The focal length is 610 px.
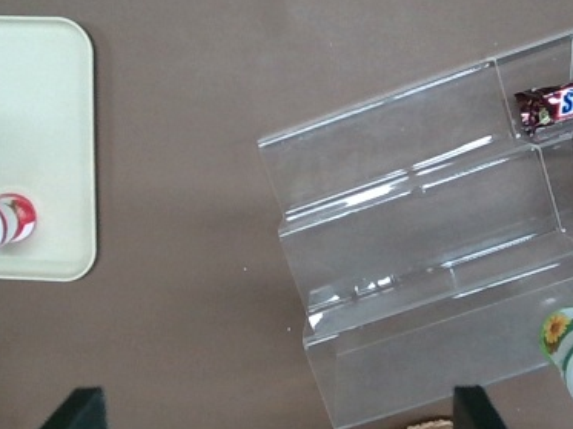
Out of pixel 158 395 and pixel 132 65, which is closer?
pixel 132 65

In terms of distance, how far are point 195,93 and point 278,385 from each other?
30.8 centimetres

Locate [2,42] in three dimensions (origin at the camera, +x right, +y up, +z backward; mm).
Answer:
(-276, 169, -608)

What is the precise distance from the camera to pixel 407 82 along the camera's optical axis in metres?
0.57

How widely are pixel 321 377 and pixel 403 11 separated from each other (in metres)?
0.34

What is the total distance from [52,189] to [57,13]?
0.567 ft

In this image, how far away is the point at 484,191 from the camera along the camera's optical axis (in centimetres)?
57.8

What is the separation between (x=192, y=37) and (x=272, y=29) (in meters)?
0.08

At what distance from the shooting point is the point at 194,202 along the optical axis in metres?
0.61

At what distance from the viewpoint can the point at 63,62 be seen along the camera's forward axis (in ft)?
1.98

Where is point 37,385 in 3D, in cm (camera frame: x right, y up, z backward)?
(-26.0, -17.8, -67.1)

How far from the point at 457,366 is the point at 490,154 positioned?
0.20 meters

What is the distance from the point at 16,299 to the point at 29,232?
74 mm

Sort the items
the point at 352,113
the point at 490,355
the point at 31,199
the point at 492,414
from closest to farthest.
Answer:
the point at 492,414, the point at 490,355, the point at 352,113, the point at 31,199

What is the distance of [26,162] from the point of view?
0.63m

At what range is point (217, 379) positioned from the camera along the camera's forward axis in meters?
0.65

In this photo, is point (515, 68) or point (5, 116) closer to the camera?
point (515, 68)

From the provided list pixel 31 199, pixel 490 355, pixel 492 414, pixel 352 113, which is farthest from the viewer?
pixel 31 199

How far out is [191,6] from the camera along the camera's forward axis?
579mm

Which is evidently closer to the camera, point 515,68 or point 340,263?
point 515,68

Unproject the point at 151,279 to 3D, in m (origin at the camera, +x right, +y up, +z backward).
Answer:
(-0.137, -0.065, -0.633)

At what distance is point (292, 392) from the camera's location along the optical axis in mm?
640

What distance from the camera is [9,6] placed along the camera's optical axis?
602 millimetres
